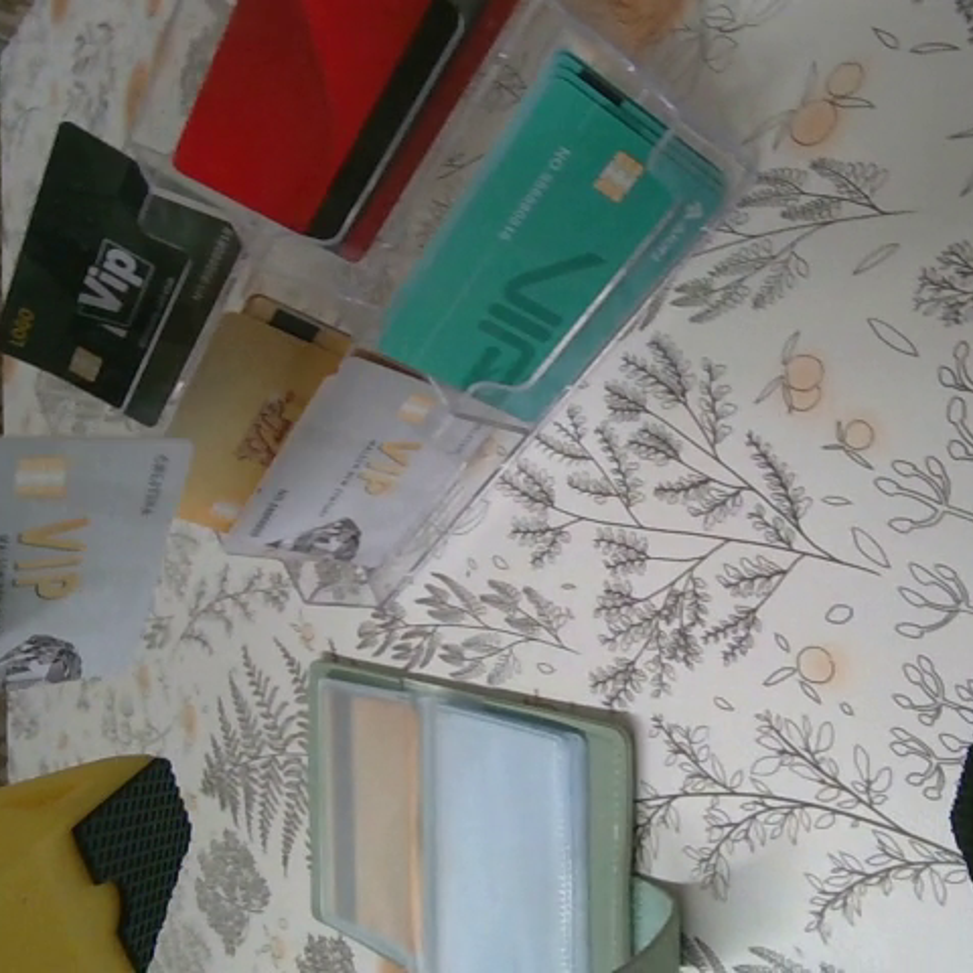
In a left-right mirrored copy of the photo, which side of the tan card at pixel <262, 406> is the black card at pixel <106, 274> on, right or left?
right
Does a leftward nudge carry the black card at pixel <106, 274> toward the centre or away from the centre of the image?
away from the centre
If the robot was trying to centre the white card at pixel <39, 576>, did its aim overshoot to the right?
yes
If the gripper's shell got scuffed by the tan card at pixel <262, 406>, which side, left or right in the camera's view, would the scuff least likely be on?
right
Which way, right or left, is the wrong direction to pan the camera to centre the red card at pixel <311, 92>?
right
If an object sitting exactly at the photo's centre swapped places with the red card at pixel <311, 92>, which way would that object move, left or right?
left
